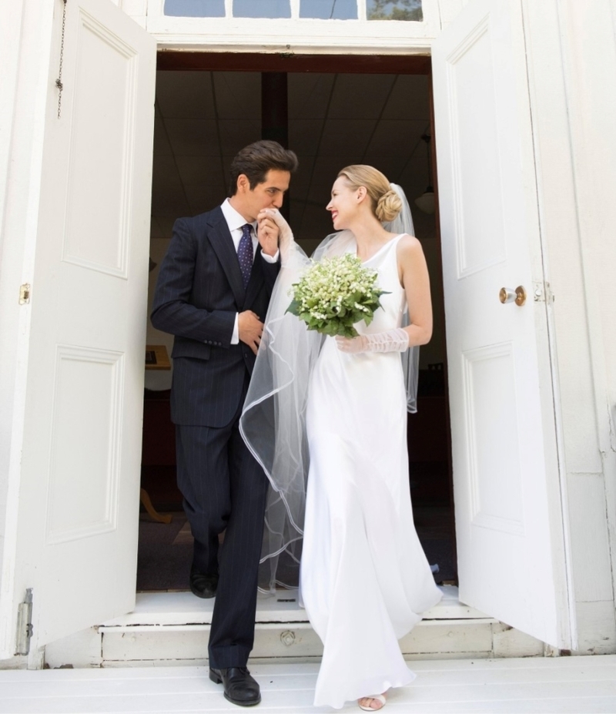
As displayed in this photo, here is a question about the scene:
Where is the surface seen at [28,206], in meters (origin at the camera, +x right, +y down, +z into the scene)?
(-1.16, -0.62, 2.64)

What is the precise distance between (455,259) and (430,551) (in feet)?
6.09

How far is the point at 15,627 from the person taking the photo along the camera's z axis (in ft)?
7.37

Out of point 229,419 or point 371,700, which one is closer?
point 371,700

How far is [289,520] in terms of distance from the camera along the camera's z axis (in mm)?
2824

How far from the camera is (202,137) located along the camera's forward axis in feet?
22.6

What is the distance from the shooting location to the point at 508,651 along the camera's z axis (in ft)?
9.11

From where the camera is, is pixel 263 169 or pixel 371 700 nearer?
pixel 371 700

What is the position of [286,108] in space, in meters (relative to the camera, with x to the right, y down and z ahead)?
(-0.18, -2.12, 5.46)

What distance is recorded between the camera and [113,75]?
2943 millimetres

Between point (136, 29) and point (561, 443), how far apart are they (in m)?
2.70

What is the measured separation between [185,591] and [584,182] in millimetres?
2699

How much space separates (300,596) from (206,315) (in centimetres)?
123

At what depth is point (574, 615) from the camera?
2318 millimetres

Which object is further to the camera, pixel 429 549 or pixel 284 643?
pixel 429 549

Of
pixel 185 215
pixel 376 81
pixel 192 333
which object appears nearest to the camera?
pixel 192 333

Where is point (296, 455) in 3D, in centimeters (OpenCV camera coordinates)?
(-5, 42, 272)

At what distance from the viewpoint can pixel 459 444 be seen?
2889 mm

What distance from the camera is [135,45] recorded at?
3057mm

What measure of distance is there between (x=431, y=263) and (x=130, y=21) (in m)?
8.79

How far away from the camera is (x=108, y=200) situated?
2844 millimetres

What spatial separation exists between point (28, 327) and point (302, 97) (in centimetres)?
451

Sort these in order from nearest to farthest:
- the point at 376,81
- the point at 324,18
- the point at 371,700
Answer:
the point at 371,700, the point at 324,18, the point at 376,81
